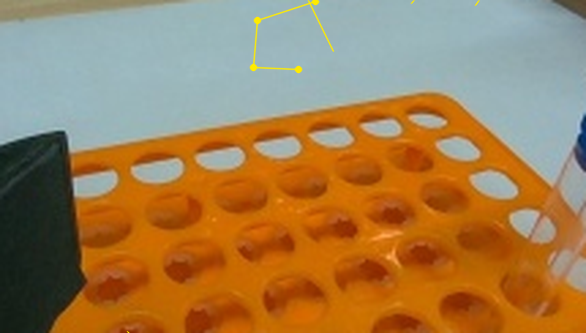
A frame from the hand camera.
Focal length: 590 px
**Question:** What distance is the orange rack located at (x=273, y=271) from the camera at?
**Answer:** It's roughly 17.6 centimetres from the lens.

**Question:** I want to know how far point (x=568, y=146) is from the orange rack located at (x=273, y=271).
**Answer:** Roughly 22.1 centimetres.

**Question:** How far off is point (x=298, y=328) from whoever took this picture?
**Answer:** Maybe 16.1 centimetres.

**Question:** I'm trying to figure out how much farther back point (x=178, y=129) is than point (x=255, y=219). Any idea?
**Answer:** My estimate is 11.3 centimetres.

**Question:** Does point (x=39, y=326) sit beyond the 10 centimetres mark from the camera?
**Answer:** no

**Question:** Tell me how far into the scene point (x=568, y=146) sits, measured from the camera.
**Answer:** Point (x=568, y=146) sits about 32.4 centimetres away.

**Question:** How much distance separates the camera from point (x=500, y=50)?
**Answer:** About 40.6 centimetres.

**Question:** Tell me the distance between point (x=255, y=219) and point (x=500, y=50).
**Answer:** Close to 28.2 centimetres.

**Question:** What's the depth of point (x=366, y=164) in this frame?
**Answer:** Maybe 22.1 centimetres.

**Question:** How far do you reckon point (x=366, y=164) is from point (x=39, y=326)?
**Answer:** Roughly 15.6 centimetres in a straight line.

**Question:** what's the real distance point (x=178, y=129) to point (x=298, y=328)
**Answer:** That's roughly 16.7 centimetres.

